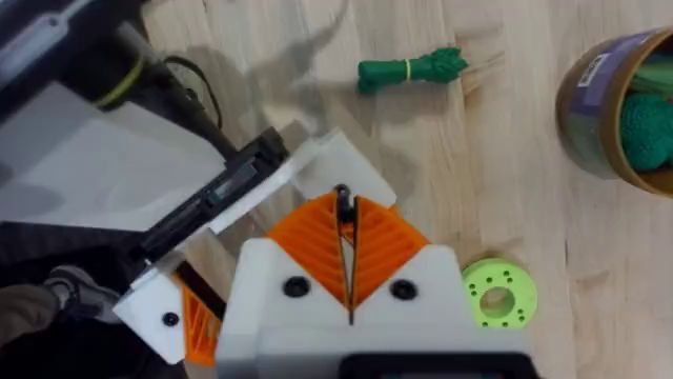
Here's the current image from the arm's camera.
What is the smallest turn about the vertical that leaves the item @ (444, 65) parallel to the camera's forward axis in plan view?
80°.
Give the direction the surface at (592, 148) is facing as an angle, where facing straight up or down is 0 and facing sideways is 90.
83°.
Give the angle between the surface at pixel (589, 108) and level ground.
86°.
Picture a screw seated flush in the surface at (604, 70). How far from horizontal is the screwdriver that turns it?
5°.
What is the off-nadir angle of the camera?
14°.
